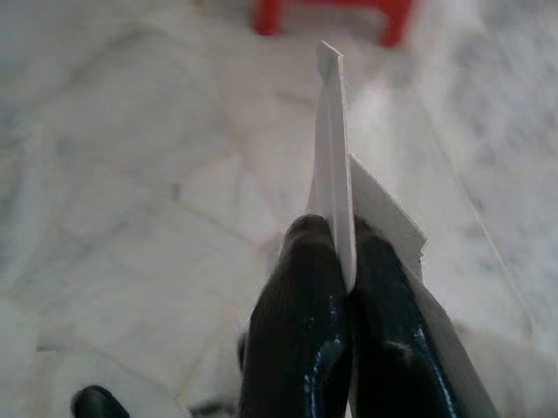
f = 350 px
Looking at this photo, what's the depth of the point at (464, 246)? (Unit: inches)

It's about 28.6 inches away.

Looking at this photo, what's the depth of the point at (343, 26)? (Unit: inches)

It's about 33.5 inches away.

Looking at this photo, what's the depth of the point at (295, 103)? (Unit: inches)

It's about 32.2 inches away.

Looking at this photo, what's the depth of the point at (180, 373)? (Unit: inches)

It's about 25.6 inches away.

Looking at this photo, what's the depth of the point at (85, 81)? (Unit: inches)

It's about 32.6 inches away.

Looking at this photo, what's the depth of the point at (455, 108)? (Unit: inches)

It's about 32.0 inches away.

